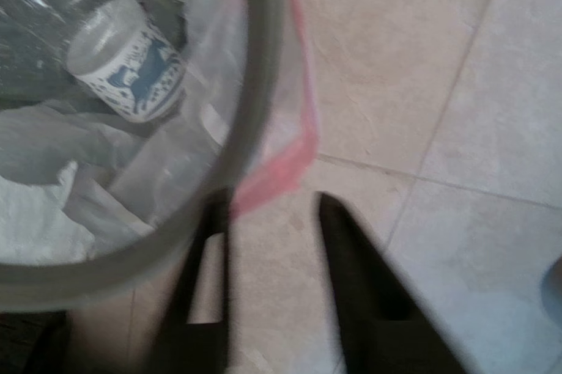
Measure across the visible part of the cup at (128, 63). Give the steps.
Real size ≈ 5.9 cm
Edges: (99, 98), (158, 27)
Size in pixels = √((158 − 99)² + (98 − 27)²) = 92 px
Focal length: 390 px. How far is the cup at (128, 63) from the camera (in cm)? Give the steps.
Distance from the camera = focal length × real size / size in pixels = 390 × 5.9 / 92 = 25.0 cm
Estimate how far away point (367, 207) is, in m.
0.463
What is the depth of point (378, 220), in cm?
46.9
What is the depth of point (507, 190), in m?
0.445
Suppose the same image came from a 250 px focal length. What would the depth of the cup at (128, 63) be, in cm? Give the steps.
Distance from the camera = focal length × real size / size in pixels = 250 × 5.9 / 92 = 16.0 cm
